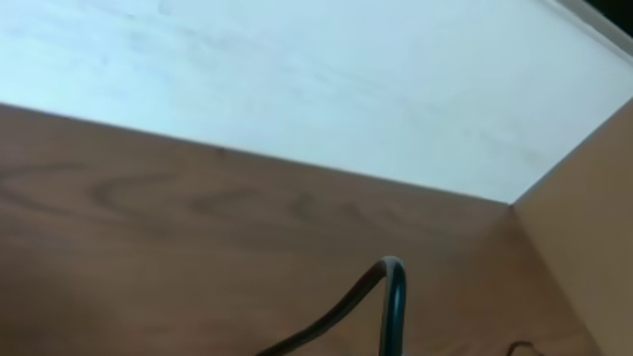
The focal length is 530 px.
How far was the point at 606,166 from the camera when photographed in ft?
2.986

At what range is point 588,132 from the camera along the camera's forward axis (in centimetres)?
94.8

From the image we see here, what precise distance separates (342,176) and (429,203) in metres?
0.181

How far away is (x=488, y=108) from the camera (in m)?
0.802

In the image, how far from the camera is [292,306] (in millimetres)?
575

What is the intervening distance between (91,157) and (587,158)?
32.79 inches

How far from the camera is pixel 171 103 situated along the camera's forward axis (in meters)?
0.623

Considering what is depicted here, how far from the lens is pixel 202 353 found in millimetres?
483

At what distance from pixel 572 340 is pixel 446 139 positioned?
16.13 inches

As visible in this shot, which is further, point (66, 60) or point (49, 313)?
point (66, 60)

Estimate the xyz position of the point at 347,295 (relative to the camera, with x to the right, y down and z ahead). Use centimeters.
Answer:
(3.6, 13.4, 59.2)

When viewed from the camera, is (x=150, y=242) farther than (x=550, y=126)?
No

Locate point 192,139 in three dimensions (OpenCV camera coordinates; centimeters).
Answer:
(-14.9, -4.7, 67.1)

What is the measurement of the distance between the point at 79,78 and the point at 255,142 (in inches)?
8.62

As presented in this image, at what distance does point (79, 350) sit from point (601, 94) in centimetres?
85.9

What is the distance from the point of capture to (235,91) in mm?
636

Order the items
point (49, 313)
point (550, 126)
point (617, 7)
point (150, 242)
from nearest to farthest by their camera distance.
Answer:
point (49, 313) < point (150, 242) < point (617, 7) < point (550, 126)

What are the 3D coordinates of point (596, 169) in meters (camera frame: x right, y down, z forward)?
(0.525, -0.016, 0.924)

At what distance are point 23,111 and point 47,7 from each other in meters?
0.120

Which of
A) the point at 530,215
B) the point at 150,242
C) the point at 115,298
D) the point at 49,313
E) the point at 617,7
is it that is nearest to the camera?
the point at 49,313

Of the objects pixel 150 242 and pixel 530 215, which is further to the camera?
pixel 530 215

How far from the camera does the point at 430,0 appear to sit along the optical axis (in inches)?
24.40

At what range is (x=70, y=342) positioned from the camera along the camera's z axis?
433 mm
